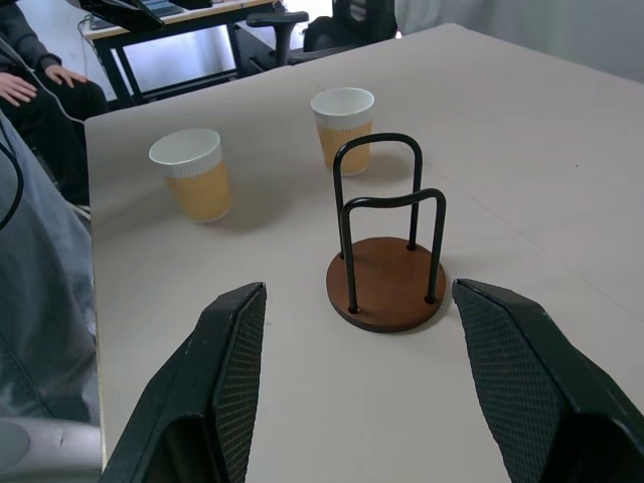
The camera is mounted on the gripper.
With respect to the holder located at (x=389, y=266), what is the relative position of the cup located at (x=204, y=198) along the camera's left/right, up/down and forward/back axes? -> 17.3 cm to the left, 6.4 cm up and 7.0 cm forward
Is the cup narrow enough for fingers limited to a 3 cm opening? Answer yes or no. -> No
